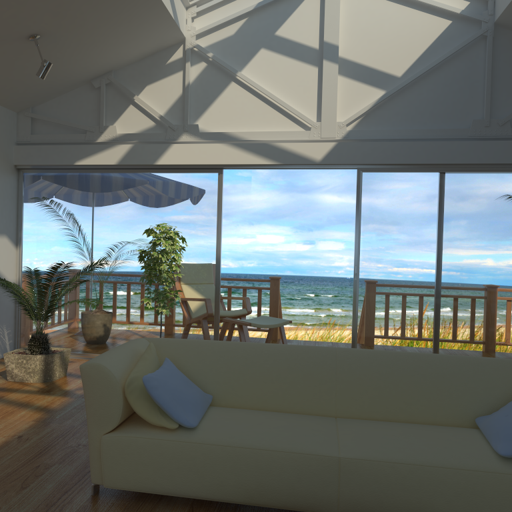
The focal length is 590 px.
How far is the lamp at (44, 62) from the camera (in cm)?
484.0
